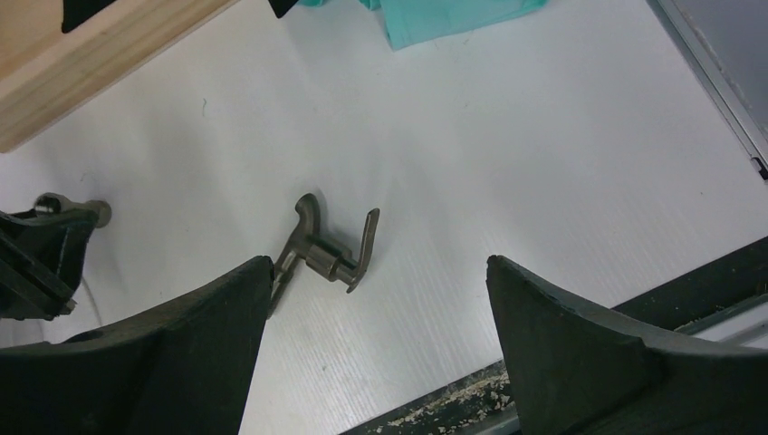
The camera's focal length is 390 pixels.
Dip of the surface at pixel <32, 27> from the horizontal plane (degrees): 1 deg
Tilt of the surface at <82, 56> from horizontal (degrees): 89 deg
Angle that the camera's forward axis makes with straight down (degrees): 9 deg
